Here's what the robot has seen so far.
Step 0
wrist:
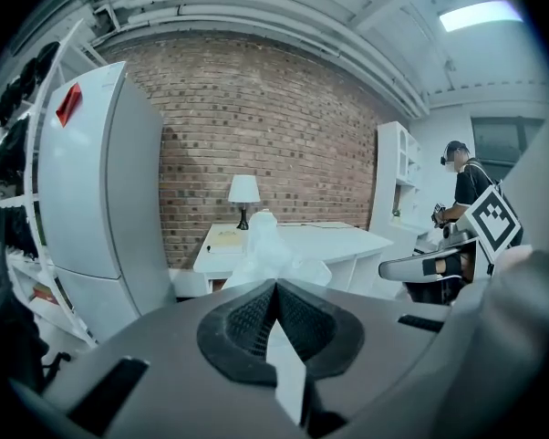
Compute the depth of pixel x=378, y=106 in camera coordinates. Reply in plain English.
By my estimate, pixel x=378, y=106 is 127.4 cm from the camera.
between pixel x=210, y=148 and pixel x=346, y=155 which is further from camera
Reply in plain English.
Between pixel x=210, y=148 and pixel x=346, y=155, the more distant from the lens is pixel x=346, y=155.
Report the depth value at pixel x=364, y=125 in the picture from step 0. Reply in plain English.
Looking through the camera, pixel x=364, y=125 in the picture from step 0 is about 124.9 cm away.
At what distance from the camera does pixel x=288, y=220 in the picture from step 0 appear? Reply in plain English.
Pixel x=288, y=220 in the picture from step 0 is at a depth of 119.6 cm.
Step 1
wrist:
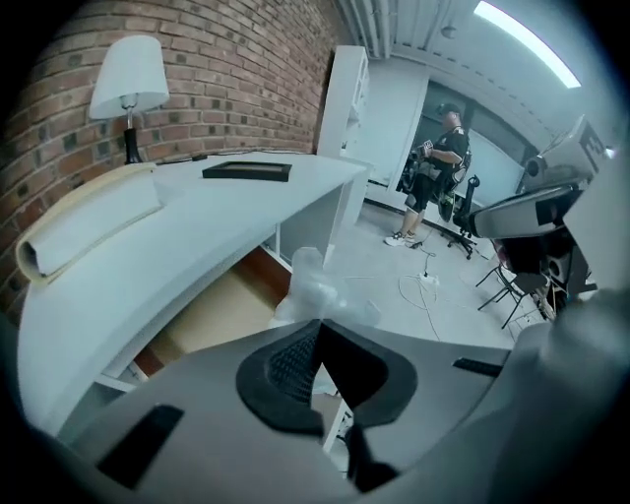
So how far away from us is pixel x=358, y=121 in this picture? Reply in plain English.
The camera is separated from pixel x=358, y=121 by 157.1 cm.
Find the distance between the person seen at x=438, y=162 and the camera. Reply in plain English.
Seen from the camera, the person seen at x=438, y=162 lies at a depth of 108.5 cm.
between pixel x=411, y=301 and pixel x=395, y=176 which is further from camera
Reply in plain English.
Between pixel x=395, y=176 and pixel x=411, y=301, the one that lies farther from the camera is pixel x=395, y=176.
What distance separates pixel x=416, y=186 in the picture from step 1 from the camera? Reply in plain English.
The range from the camera to pixel x=416, y=186 in the picture from step 1 is 130.3 cm.
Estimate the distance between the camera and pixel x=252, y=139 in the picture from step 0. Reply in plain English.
The distance from the camera to pixel x=252, y=139 in the picture from step 0 comes out to 93.4 cm.
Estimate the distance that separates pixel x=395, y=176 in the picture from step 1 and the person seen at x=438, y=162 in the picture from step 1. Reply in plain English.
The actual distance between pixel x=395, y=176 in the picture from step 1 and the person seen at x=438, y=162 in the picture from step 1 is close to 122.6 cm.
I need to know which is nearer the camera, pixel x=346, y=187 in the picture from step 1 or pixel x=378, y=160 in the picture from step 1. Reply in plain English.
Comparing how far pixel x=346, y=187 in the picture from step 1 and pixel x=378, y=160 in the picture from step 1 are from the camera, the nearer is pixel x=346, y=187 in the picture from step 1.
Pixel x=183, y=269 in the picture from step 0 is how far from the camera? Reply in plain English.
The range from the camera to pixel x=183, y=269 in the picture from step 0 is 97.9 cm.
